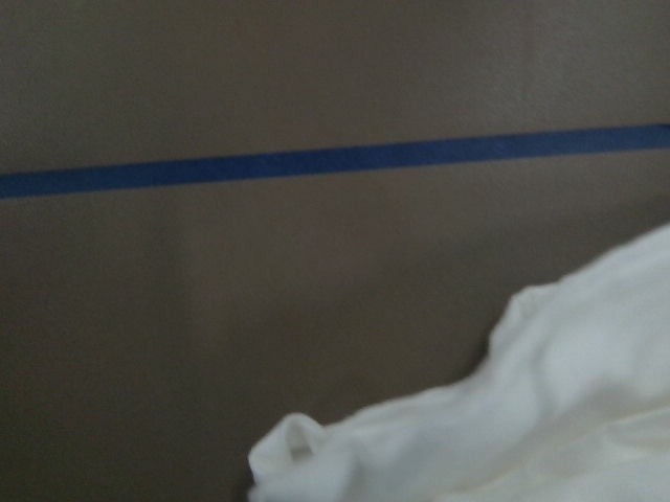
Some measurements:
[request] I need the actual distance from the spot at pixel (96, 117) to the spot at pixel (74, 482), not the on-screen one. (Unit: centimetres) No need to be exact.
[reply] That's roughly 14 centimetres.
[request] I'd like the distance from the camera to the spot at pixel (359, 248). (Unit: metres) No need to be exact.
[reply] About 0.19 metres.
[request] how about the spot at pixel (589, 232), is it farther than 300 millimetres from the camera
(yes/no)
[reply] no
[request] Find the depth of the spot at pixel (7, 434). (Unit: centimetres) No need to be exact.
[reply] It's 18 centimetres away.
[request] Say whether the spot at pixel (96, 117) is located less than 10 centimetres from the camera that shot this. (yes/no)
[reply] no
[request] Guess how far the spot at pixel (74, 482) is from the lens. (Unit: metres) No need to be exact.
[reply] Looks like 0.18 metres.
